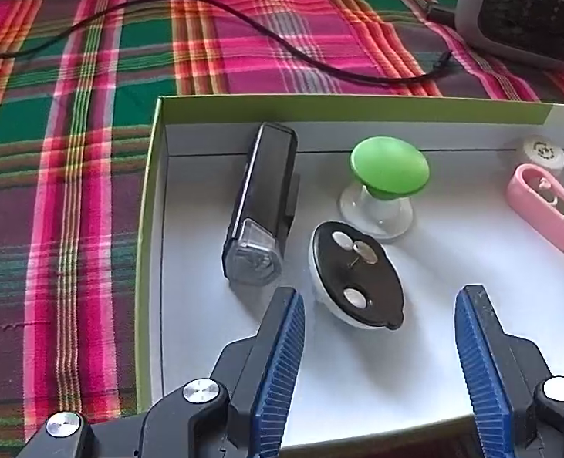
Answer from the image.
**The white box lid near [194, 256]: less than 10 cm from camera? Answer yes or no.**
no

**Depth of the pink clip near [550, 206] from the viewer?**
approx. 19.7 cm

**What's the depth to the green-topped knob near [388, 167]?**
approx. 18.6 cm

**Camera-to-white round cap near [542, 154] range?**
approx. 21.7 cm

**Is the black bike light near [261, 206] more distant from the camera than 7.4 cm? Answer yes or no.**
yes

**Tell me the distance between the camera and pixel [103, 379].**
approx. 15.7 cm

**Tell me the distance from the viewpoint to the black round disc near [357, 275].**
approx. 16.8 cm

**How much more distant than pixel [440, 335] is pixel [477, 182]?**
approx. 5.2 cm

